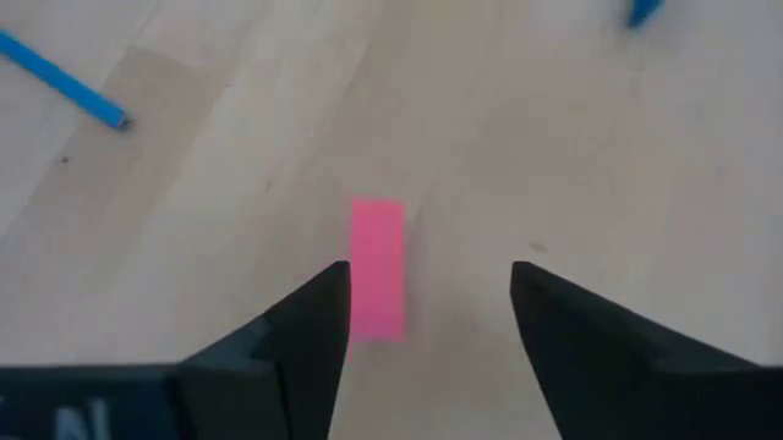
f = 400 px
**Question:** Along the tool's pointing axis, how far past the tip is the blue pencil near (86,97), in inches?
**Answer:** 2.6

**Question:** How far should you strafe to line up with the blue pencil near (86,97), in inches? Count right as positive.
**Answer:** -5.2

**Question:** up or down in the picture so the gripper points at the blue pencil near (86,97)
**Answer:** up

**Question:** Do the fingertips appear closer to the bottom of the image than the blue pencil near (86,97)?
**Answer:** yes

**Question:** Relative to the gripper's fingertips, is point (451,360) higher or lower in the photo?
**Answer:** lower

